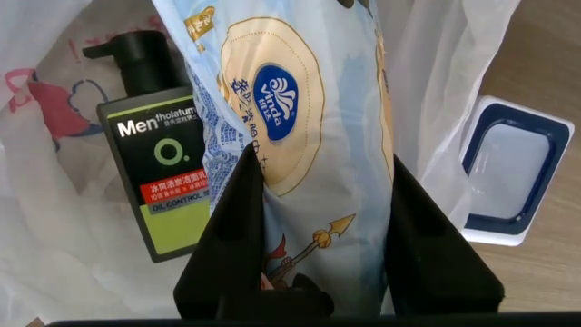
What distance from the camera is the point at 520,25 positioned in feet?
0.794

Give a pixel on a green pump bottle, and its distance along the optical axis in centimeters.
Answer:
(168, 196), 16.1 centimeters

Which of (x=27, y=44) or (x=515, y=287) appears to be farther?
(x=515, y=287)

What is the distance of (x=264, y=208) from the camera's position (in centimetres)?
9.5

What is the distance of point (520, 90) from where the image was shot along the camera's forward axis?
253 millimetres

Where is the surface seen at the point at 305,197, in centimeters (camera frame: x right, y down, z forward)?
(0.5, 1.0, 8.7)

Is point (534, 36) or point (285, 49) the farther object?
point (534, 36)

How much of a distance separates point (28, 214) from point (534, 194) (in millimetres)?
300

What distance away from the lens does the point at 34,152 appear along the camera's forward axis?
0.151 m

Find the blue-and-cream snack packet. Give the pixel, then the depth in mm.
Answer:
(290, 108), 83 mm

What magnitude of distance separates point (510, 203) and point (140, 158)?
235mm

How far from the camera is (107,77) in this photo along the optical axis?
0.561 ft

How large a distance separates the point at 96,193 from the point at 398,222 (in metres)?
0.177

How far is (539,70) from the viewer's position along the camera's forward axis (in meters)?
0.254

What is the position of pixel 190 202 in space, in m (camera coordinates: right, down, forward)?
(-0.054, 0.022, 0.164)

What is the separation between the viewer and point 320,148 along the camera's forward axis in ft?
0.271

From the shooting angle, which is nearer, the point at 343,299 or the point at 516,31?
the point at 343,299

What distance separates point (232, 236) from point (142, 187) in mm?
97

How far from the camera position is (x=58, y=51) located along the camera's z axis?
0.159m
